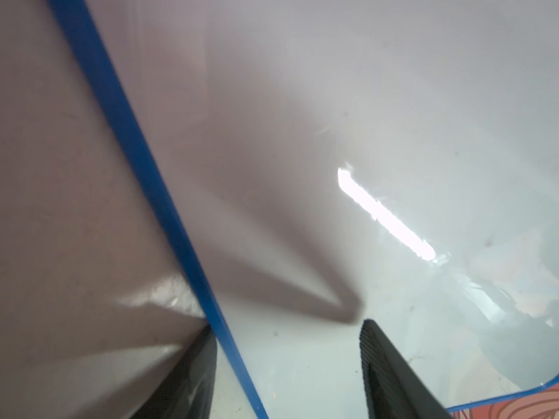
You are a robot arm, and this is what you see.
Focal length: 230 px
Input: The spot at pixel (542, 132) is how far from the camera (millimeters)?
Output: Around 65 millimeters
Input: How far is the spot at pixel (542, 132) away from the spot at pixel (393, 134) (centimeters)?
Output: Around 4.4 centimeters
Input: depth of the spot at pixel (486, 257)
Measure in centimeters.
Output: Around 8.8 centimeters
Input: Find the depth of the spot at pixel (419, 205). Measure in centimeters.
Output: Around 7.3 centimeters
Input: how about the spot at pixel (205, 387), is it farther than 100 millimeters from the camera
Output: No
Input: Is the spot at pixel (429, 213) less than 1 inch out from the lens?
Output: No
